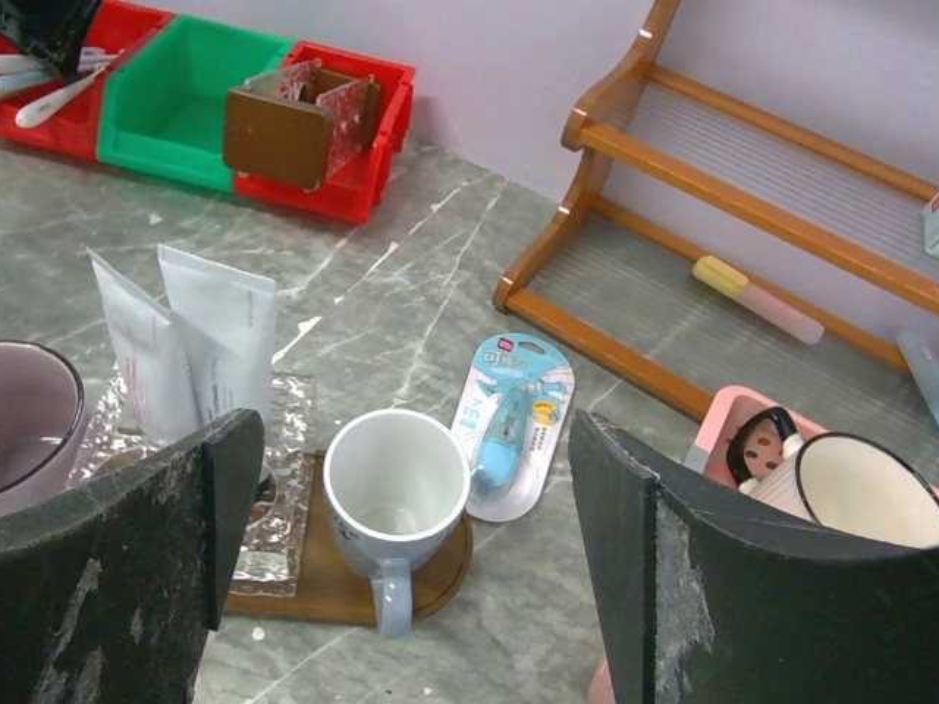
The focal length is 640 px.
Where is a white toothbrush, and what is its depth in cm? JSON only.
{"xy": [35, 113], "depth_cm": 52.7}
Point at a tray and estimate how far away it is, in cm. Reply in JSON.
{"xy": [333, 593], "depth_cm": 34.3}
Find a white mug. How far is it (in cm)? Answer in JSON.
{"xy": [844, 484], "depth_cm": 36.1}
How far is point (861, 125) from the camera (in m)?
0.468
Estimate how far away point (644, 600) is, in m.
0.096
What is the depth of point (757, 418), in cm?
39.8
